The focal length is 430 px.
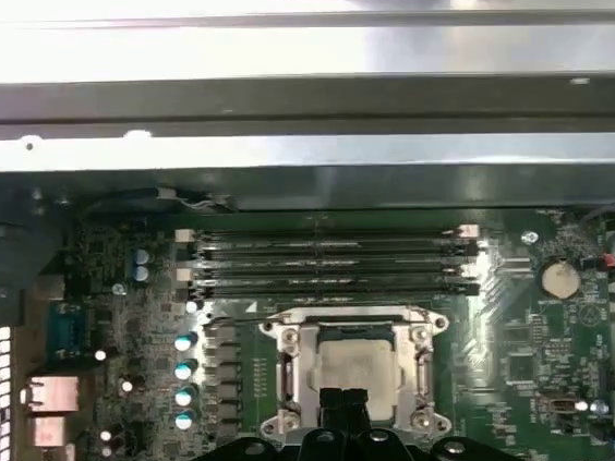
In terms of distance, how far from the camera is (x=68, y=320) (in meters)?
0.23

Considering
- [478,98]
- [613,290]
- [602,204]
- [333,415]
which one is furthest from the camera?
[613,290]

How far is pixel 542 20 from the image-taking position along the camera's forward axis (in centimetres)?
26.9

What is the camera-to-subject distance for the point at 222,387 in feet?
0.75

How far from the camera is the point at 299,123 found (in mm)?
92

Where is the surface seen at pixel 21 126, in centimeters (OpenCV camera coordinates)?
(-6.1, -2.2, 9.3)

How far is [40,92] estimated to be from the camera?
0.09 metres

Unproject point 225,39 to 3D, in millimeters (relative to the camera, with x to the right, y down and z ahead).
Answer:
(-52, -120, 275)

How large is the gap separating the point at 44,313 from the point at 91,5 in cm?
19.1

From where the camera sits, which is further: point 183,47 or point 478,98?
point 183,47

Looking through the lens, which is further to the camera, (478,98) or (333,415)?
(333,415)

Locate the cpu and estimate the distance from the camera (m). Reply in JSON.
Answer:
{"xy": [354, 361], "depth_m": 0.226}

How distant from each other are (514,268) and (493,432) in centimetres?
9.0

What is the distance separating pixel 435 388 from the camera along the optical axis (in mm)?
232

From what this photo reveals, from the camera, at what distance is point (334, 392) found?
0.492 ft

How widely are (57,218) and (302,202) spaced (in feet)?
0.37

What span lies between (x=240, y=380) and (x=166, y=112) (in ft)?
0.58

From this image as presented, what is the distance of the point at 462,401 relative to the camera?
0.759ft
